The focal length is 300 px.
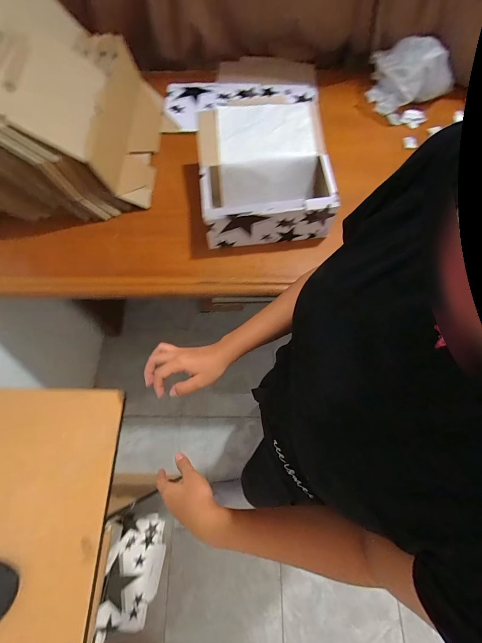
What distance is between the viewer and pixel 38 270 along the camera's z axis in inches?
26.90

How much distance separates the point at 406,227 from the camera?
0.443 m

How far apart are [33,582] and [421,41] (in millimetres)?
1465

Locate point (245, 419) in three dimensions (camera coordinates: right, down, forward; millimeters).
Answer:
(19, 422, 1287)

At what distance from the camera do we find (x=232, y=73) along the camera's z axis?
3.204ft

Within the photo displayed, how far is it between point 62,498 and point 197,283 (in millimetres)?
488

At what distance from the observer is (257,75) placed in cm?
102.8

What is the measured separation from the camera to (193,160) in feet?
2.712

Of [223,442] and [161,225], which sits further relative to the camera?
[223,442]

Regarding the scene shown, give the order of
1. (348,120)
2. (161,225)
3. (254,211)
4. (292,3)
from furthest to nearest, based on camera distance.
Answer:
(292,3) → (348,120) → (161,225) → (254,211)

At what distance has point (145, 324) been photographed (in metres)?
1.409

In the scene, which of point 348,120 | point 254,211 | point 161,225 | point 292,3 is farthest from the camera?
point 292,3

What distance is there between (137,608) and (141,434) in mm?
545

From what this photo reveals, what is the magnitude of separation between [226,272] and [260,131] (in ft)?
1.091

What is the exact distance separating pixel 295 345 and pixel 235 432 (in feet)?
2.914

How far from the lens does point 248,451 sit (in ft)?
4.126

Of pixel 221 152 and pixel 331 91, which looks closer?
pixel 221 152

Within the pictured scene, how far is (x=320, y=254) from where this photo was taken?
2.240 feet

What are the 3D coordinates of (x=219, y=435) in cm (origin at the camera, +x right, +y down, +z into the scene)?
(-9.3, 47.8, 126.6)

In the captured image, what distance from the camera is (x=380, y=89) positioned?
35.59 inches

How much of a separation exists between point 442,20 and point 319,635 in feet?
6.319

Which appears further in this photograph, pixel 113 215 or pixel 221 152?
pixel 113 215

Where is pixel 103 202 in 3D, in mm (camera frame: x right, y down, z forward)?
(-322, -279, 706)
